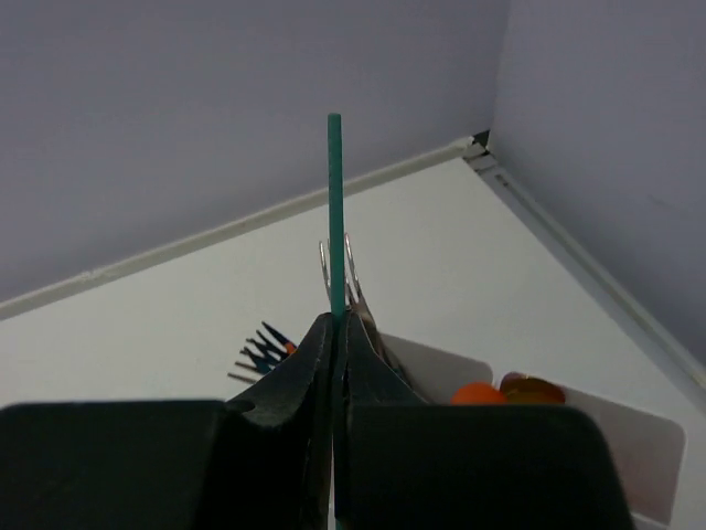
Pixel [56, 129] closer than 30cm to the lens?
No.

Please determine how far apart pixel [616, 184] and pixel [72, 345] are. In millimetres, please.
582mm.

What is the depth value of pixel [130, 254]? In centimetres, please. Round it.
54cm.

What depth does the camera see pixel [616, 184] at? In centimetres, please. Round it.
43cm.

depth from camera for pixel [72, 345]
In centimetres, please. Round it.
45cm.

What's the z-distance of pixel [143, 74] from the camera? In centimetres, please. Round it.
40cm.

